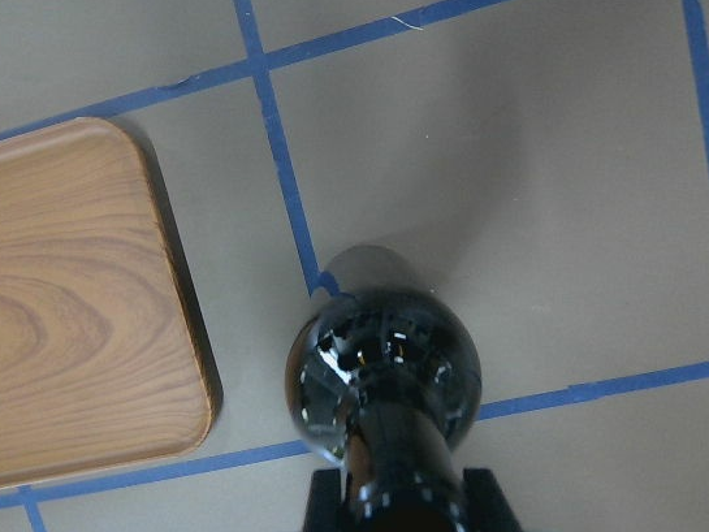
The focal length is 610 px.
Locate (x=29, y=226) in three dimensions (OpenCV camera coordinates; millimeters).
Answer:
(-211, -25, 395)

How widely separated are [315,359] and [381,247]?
17.1 centimetres

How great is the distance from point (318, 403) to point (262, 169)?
0.208m

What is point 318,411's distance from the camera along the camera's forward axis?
0.198 meters

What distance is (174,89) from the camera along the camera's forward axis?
1.220 feet

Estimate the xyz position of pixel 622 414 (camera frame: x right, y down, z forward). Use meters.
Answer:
(0.165, 0.091, 0.368)

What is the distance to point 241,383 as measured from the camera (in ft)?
1.295

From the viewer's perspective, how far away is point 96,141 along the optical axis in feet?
1.249

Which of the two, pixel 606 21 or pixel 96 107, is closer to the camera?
pixel 606 21

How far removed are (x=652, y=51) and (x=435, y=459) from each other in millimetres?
295

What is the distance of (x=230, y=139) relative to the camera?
1.222 ft

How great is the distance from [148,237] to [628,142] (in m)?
0.294

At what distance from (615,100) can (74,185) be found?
0.331 m

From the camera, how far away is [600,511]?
14.90 inches

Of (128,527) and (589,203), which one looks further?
(128,527)

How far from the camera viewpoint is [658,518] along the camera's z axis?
0.374m

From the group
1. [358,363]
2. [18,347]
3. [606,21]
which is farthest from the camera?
[18,347]

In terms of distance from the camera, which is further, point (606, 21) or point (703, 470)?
point (703, 470)

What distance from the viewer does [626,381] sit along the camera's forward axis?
36.5cm

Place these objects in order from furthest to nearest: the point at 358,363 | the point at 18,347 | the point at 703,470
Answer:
1. the point at 18,347
2. the point at 703,470
3. the point at 358,363

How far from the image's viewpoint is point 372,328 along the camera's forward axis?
0.682 ft

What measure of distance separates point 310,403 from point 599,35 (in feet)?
0.883

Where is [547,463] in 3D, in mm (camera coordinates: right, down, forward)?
(122, 125, 378)
